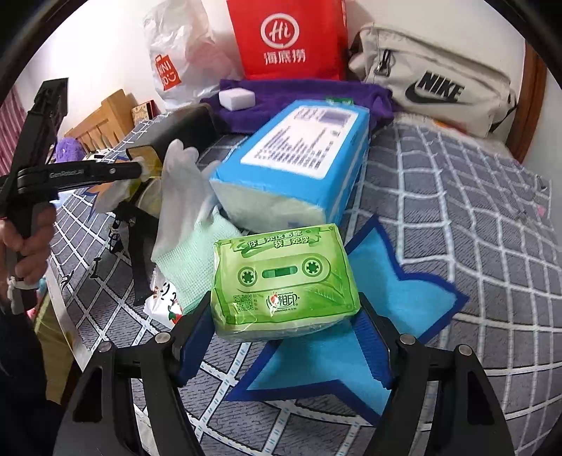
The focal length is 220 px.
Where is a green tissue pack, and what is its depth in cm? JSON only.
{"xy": [280, 284], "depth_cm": 10.1}
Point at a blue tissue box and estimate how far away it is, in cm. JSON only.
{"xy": [293, 174], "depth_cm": 13.2}
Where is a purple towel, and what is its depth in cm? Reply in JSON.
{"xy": [274, 95], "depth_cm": 38.1}
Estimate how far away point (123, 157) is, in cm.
34.4
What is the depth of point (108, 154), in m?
0.374
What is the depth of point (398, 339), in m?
0.069
